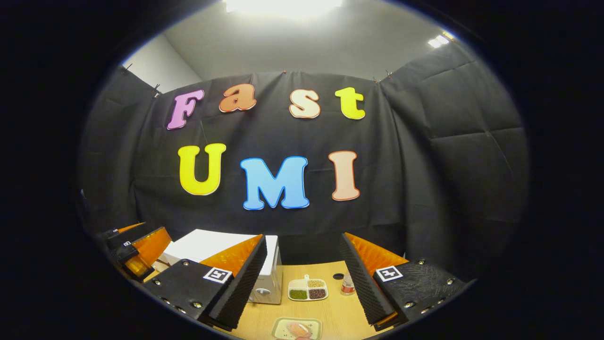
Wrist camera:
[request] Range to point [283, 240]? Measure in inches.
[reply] The depth is 28.5 inches.
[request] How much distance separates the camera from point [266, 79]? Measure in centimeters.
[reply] About 77.8 centimeters from the camera.
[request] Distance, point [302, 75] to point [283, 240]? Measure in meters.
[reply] 1.187 meters
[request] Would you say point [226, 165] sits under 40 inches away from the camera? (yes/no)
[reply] yes
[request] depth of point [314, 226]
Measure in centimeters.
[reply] Roughly 74.7 centimeters from the viewpoint.
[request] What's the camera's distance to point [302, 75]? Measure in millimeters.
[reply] That's 845 millimeters.
